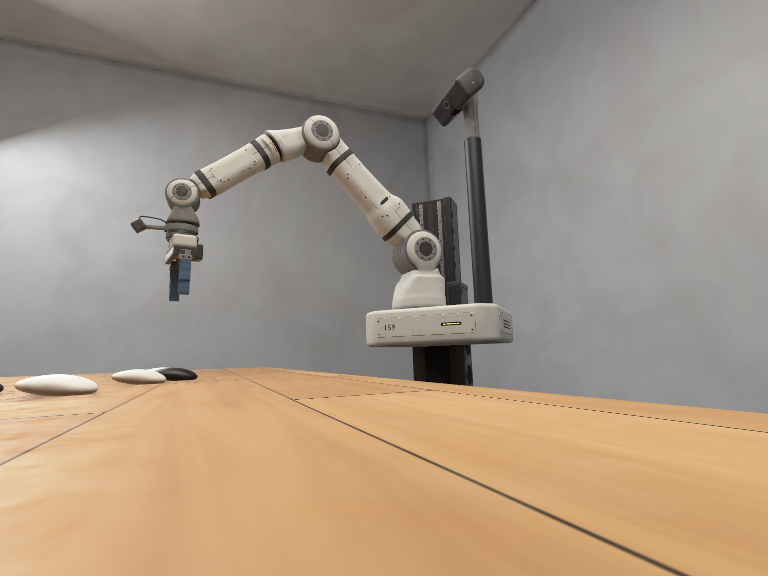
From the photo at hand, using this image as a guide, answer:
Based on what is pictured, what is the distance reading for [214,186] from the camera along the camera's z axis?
100.3 centimetres

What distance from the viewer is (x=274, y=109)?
3370 millimetres

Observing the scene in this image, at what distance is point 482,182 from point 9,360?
2.863m

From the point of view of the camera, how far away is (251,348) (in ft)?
9.943

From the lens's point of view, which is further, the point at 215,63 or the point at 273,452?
the point at 215,63

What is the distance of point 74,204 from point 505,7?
116.82 inches

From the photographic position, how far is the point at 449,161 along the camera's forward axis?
3.494 metres

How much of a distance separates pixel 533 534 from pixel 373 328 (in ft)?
3.332

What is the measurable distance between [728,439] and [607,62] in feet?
8.074

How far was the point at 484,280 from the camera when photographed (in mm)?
1223

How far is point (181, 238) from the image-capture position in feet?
3.055

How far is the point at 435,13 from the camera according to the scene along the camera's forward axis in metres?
2.665

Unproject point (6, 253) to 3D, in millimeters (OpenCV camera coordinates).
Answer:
(-2264, -207, 2591)

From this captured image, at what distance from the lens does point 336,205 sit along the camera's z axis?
3.440 meters

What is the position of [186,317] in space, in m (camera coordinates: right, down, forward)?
(-1.328, 0.198, 2.906)

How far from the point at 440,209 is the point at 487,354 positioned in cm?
182.3

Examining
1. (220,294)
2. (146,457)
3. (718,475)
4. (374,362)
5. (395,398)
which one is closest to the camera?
(718,475)

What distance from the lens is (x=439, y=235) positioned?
1.337 m

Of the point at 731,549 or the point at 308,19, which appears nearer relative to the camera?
the point at 731,549

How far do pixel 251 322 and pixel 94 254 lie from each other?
106.3 centimetres

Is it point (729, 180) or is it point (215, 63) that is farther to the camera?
point (215, 63)

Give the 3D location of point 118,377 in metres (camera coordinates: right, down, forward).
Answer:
(-0.446, 0.150, 0.726)

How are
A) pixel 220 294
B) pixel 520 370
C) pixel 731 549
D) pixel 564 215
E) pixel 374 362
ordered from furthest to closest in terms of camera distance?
pixel 374 362, pixel 220 294, pixel 520 370, pixel 564 215, pixel 731 549
